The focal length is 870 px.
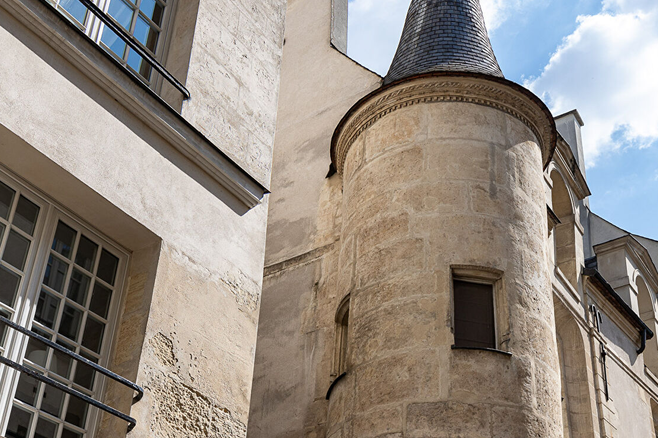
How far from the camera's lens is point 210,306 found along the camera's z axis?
5.71 meters

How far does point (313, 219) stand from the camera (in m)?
11.6

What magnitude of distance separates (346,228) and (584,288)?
4532 millimetres

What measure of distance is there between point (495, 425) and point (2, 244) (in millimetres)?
4839

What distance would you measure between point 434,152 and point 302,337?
283 cm

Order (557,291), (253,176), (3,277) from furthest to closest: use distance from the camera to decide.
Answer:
(557,291)
(253,176)
(3,277)

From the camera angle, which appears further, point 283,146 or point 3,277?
point 283,146

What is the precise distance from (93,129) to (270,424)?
18.9ft

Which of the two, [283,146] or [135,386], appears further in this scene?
[283,146]

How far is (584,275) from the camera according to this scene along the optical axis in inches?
502

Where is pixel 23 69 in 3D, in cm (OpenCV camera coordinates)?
(-170, -83, 496)

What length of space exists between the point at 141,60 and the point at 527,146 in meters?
5.23

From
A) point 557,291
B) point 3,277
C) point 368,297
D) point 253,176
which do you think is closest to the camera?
point 3,277

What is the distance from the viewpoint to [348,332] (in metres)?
9.58

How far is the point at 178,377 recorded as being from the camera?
17.4 ft

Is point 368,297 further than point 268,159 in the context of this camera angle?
Yes

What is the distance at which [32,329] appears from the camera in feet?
16.3

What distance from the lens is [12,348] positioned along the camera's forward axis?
4784mm

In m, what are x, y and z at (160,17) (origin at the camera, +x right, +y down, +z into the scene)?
(-1.25, -1.49, 6.56)

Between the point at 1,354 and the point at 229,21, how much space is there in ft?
10.5

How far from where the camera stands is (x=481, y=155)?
9.52 meters

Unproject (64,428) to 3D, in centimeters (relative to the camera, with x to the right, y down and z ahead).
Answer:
(-149, 119, 493)

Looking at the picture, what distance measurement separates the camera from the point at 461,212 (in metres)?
9.11
